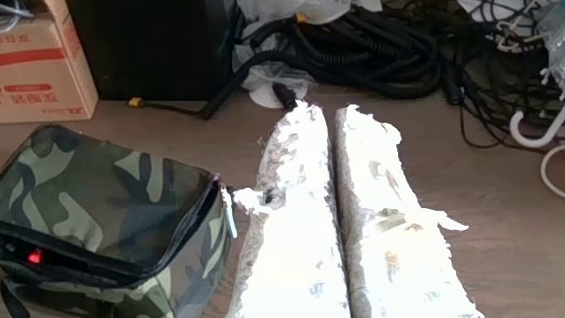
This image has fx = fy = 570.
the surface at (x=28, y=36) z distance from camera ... 98.5 cm.
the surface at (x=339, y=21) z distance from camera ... 120.2 cm.
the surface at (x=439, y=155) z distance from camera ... 101.2 cm.
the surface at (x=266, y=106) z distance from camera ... 113.3 cm.
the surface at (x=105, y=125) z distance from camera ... 112.5 cm.
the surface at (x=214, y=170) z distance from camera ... 102.2 cm.
